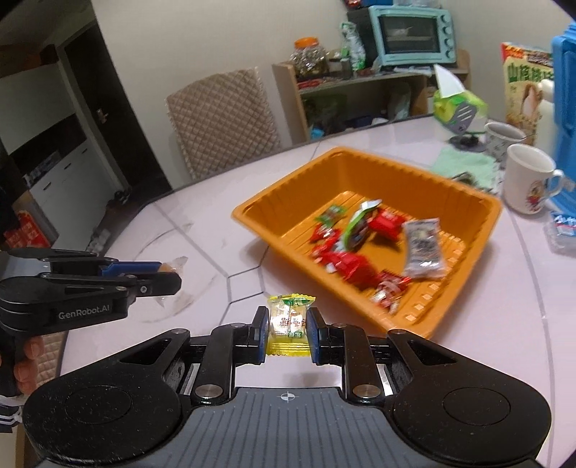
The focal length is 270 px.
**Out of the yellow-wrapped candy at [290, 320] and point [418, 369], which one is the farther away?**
My answer is the yellow-wrapped candy at [290, 320].

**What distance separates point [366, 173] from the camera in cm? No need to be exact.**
It's 38 cm away.

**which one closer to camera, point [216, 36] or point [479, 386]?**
point [479, 386]

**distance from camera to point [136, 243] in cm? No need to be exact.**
50 cm.

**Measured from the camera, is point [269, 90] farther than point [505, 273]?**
yes

